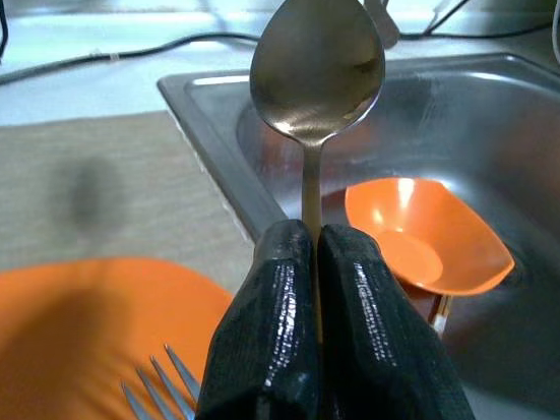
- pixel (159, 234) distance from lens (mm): 241
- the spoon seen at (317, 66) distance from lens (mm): 127
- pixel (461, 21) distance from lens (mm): 638
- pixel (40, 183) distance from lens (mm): 258
